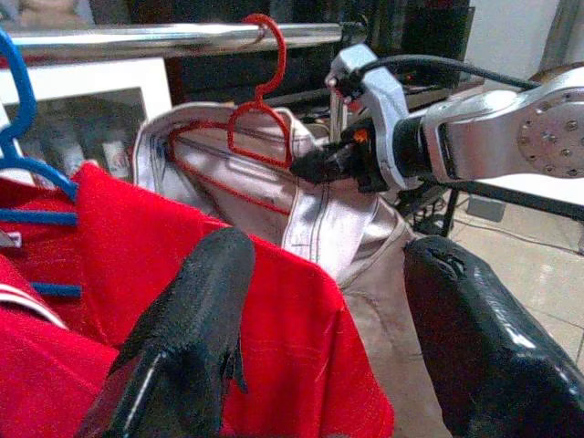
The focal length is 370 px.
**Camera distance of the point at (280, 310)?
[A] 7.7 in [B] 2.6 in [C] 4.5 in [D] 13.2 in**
[A] 7.7 in

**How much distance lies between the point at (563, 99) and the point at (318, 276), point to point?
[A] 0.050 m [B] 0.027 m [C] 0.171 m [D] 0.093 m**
[C] 0.171 m

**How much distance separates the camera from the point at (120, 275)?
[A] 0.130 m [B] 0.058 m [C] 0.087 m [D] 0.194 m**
[D] 0.194 m

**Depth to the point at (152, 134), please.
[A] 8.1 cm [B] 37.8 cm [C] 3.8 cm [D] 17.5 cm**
[B] 37.8 cm

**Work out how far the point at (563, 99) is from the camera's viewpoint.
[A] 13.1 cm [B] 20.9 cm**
[B] 20.9 cm

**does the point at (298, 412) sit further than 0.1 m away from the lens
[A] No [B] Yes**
[B] Yes

